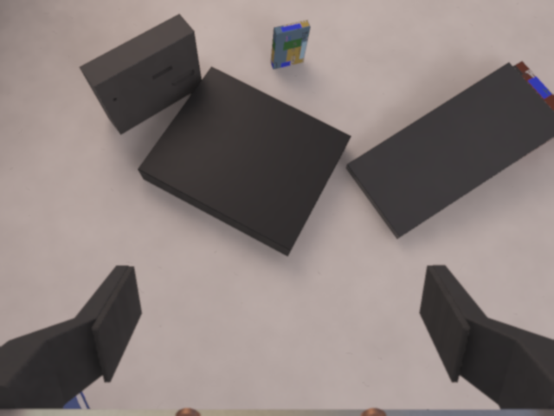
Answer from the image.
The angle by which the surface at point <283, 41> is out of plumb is 0 deg.
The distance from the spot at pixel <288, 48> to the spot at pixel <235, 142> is 12.1 cm.
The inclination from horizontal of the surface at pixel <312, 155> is 0 deg.
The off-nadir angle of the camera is 20 deg.
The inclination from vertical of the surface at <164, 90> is 0 deg.
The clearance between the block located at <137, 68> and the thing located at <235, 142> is 0.6 cm.
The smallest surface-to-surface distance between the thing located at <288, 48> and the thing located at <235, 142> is 4.6 cm.
